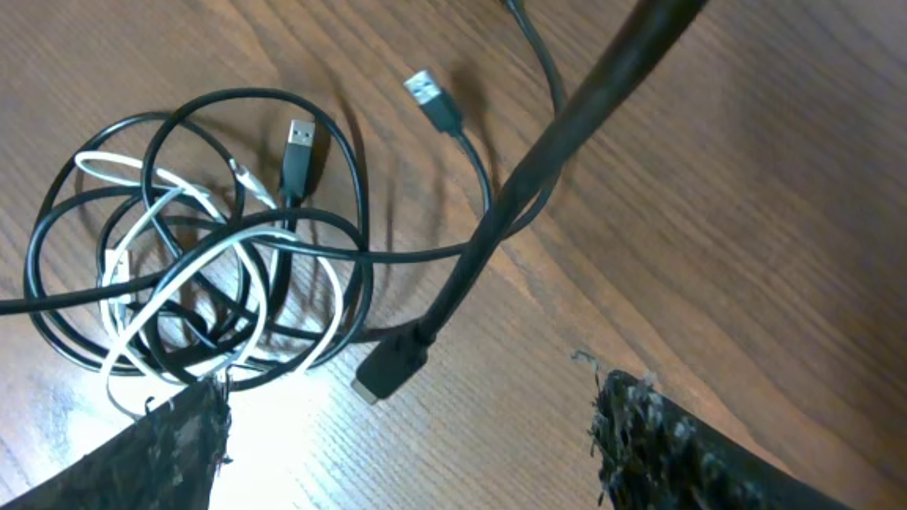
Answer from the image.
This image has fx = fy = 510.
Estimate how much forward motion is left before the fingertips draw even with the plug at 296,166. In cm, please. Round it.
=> 19 cm from the fingertips.
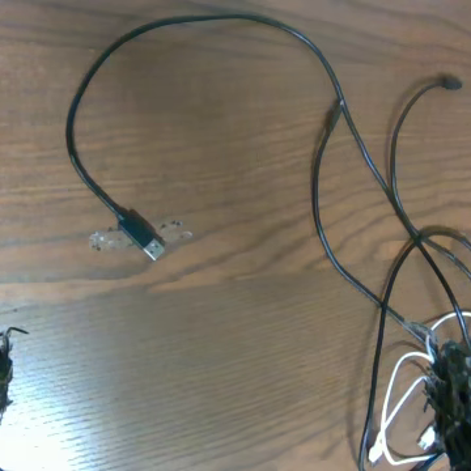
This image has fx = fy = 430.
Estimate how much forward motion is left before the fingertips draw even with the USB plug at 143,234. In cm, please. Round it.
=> 23 cm from the fingertips.
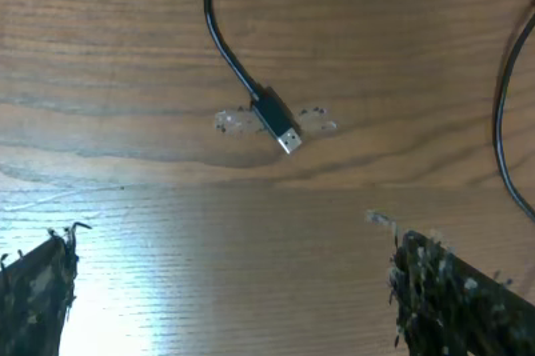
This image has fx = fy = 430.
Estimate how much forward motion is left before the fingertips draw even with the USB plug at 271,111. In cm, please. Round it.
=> 18 cm from the fingertips.
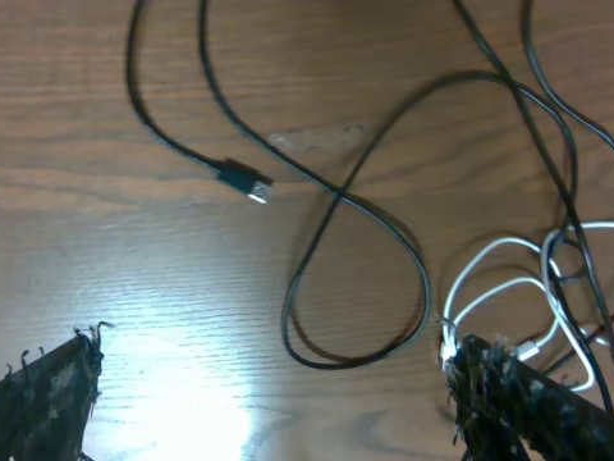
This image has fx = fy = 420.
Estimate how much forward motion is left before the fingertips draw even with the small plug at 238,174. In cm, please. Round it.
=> 22 cm from the fingertips.
